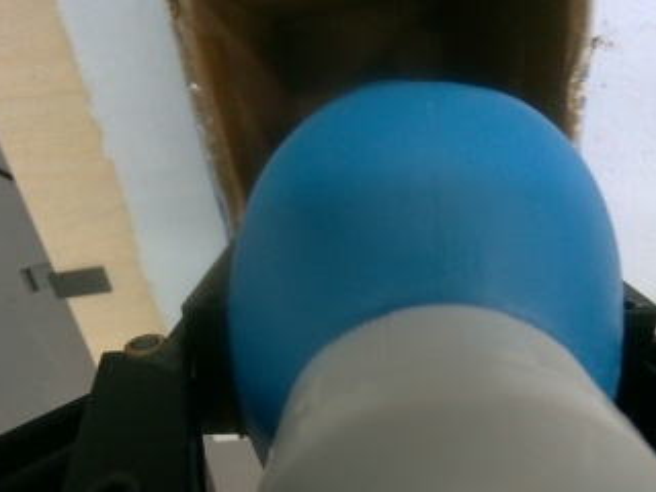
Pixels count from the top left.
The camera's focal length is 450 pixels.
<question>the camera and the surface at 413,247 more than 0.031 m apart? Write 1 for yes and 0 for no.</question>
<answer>1</answer>
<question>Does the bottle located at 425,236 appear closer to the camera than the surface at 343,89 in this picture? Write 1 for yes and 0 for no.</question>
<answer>1</answer>
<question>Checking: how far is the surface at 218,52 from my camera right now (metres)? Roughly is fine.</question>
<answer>0.13 m</answer>
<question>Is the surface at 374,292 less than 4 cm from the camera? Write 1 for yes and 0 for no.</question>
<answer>0</answer>
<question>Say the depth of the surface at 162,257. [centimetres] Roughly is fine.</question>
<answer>32 cm</answer>
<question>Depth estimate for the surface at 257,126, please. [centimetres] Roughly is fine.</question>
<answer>16 cm</answer>
